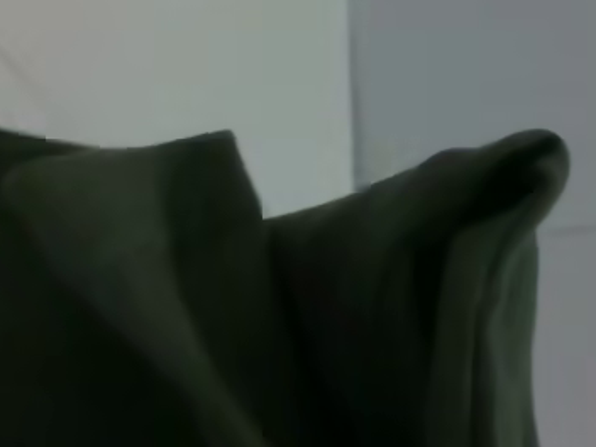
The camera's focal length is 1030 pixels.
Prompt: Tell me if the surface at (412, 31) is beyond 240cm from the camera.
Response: nope

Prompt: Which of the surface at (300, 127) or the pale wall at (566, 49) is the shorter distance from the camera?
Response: The surface at (300, 127), I think.

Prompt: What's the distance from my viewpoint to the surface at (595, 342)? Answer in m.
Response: About 0.920m from the camera.

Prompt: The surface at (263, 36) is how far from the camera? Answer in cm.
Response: About 80.6cm.

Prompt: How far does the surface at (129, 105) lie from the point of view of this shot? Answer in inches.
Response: About 20.8in.

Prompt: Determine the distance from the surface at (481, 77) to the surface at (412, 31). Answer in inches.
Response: It comes to 4.1in.

